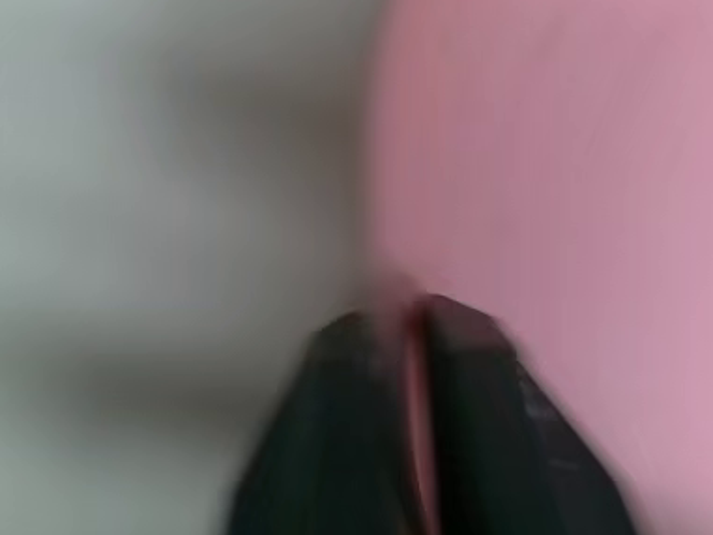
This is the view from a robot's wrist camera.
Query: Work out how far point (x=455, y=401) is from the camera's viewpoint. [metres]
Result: 0.073
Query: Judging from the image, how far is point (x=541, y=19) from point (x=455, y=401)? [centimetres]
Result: 6.0
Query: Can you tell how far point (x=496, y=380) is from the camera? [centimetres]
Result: 7.5
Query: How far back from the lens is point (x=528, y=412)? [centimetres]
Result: 7.1
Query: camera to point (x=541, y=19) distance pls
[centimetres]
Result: 10.5
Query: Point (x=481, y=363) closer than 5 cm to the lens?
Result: No.
